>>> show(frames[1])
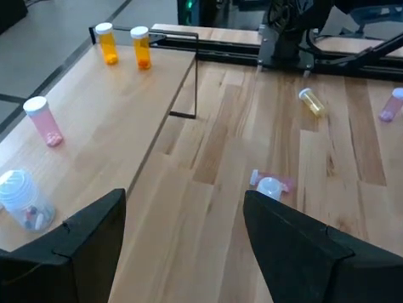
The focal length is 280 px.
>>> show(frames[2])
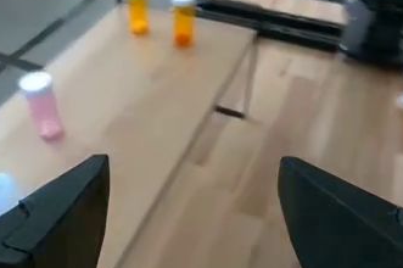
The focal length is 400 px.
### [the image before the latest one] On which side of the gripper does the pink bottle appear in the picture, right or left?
left

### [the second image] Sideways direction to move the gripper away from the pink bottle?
right

